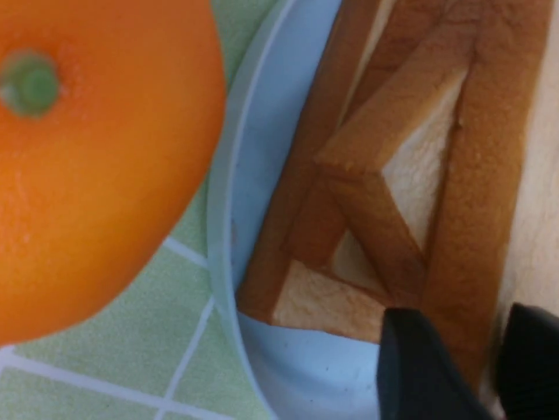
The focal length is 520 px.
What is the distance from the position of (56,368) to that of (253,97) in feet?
0.28

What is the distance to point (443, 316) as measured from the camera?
0.12 metres

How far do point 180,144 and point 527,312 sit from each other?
0.08 metres

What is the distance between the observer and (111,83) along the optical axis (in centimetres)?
6.8

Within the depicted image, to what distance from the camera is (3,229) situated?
6.1cm

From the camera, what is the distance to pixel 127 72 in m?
0.07

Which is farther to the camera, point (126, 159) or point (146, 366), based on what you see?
point (146, 366)

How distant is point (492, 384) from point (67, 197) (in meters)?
0.10

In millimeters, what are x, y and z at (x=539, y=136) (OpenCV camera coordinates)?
(59, -17, 123)

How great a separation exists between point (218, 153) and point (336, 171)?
35 mm

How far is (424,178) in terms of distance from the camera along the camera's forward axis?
0.406 feet

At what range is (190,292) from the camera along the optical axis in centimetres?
14.8

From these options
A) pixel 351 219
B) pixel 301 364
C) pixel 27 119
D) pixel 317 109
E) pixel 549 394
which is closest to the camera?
pixel 27 119

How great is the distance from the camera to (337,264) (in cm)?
13.7

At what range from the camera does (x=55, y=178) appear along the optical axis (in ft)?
0.21

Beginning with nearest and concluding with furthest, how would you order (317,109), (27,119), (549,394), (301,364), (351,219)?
1. (27,119)
2. (549,394)
3. (351,219)
4. (317,109)
5. (301,364)

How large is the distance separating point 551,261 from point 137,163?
112 millimetres

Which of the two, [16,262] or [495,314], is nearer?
[16,262]

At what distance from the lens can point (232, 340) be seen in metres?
0.14

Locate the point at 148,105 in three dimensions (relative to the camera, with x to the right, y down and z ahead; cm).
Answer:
(-1.8, -1.4, 7.2)

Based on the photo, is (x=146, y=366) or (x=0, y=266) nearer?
(x=0, y=266)

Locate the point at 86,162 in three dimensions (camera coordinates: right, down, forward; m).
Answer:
(-0.025, -0.006, 0.066)

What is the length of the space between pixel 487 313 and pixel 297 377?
3.21 inches
